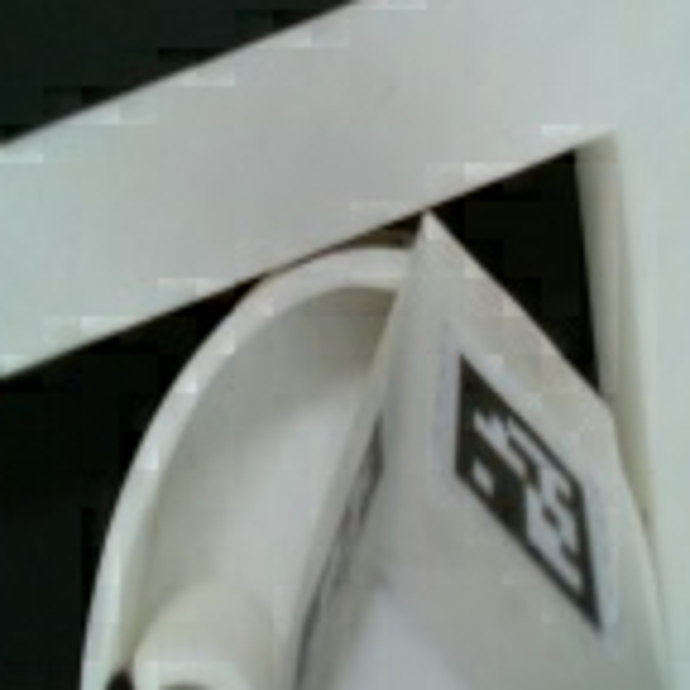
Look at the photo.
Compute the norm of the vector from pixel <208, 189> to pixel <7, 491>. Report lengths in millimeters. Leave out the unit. 67
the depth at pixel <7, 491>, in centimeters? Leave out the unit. 16.0
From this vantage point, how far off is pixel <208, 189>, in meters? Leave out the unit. 0.123
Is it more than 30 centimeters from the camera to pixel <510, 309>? no
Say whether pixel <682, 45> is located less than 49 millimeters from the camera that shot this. no
